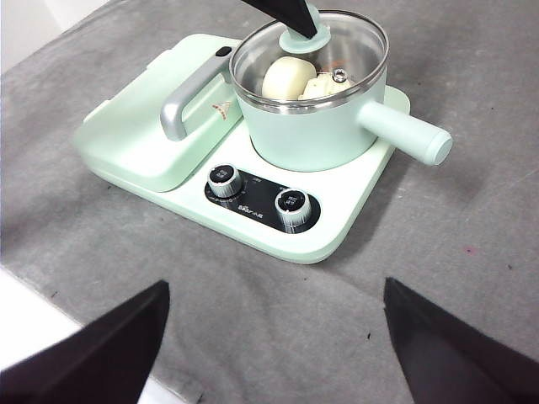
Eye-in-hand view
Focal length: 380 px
- What is the two-direction offset between the gripper axis and the handle @ (177, 101)?
- 0.106m to the left and 0.024m up, roughly.
- Approach-axis distance from fingertips to the handle @ (177, 101), please.
- Around 0.313m to go.
